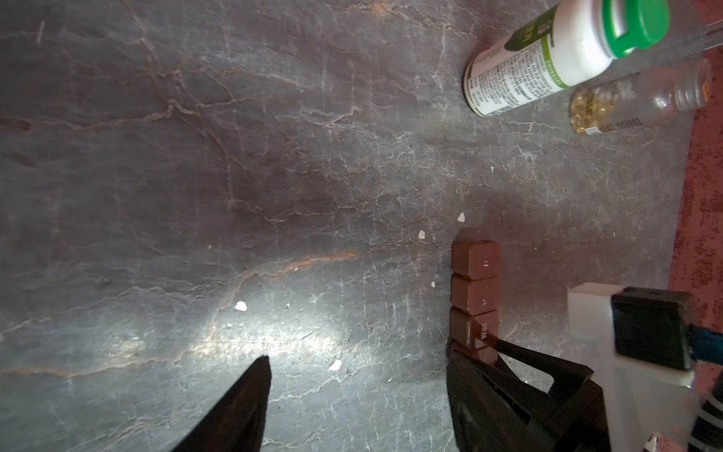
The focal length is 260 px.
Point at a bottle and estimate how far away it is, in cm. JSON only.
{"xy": [644, 98], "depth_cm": 25.5}
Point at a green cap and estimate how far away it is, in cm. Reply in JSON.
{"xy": [641, 38], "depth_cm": 14.1}
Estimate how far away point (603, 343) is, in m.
0.138
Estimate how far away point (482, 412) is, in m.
0.069
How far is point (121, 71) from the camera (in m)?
0.124
